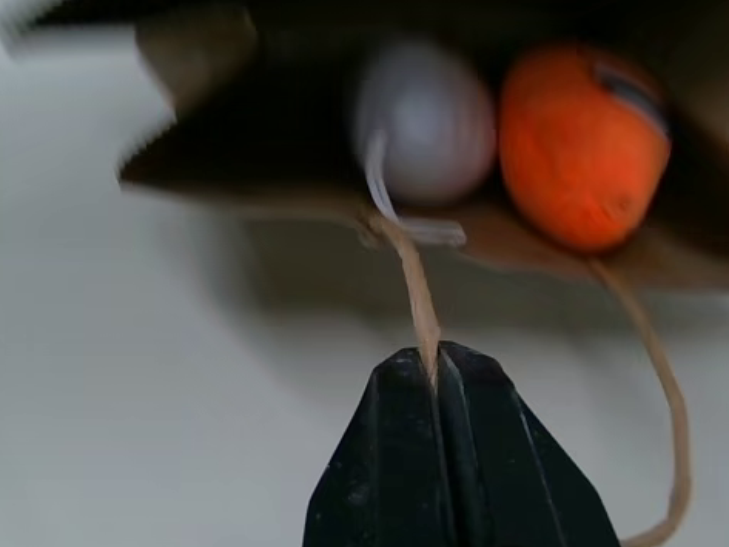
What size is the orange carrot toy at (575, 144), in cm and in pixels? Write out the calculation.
Actual span ≈ 5.7 cm
Opposite edges: (540, 228), (614, 57)
Apparent span = √((614 − 540)² + (228 − 57)²) = 186 px
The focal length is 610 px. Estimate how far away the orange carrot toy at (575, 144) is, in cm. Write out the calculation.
Distance = focal length × actual span / apparent span = 610 × 5.7 / 186 = 18.7 cm
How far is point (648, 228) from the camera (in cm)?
19.4
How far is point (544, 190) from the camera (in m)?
0.181
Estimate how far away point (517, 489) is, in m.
0.063
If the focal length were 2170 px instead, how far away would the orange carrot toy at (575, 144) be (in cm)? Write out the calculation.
Distance = focal length × actual span / apparent span = 2170 × 5.7 / 186 = 66.5 cm
